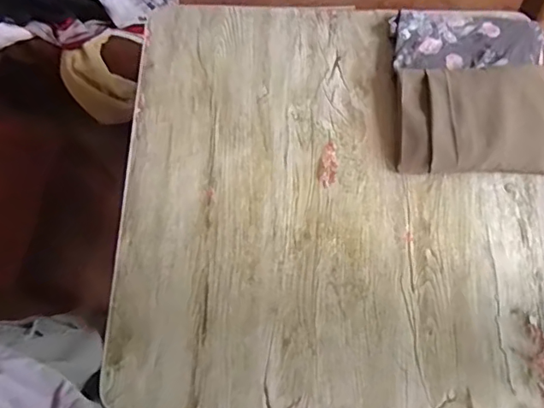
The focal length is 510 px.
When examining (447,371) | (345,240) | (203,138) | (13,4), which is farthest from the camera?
(13,4)

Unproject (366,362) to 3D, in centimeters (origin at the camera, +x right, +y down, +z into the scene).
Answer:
(13.6, 22.7, 71.2)

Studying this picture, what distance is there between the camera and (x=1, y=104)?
155.6 cm

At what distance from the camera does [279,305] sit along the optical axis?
75.0 centimetres

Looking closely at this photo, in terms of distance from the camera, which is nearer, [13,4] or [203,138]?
[203,138]

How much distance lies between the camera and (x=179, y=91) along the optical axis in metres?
0.877

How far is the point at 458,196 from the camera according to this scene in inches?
30.46

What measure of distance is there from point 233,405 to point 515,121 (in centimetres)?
59.1

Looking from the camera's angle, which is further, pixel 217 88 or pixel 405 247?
pixel 217 88

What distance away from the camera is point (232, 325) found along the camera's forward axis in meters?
0.750

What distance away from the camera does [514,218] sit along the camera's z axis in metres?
0.750

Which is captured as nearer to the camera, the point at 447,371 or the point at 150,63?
the point at 447,371

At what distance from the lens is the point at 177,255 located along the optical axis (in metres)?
0.788

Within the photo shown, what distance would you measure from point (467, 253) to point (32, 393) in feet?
1.921

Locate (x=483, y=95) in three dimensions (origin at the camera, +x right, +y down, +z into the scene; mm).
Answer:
(327, -167, 767)

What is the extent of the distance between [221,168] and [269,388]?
1.134ft

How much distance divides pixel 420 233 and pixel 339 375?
0.801 ft

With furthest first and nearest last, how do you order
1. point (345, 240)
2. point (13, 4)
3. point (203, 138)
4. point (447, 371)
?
point (13, 4)
point (203, 138)
point (345, 240)
point (447, 371)

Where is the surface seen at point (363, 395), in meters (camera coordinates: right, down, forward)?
(0.130, 0.269, 0.693)

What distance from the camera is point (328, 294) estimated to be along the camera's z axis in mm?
746

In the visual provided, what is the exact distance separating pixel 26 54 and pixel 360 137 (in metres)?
0.850

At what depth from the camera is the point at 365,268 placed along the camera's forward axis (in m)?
0.751

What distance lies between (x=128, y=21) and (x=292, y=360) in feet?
2.825
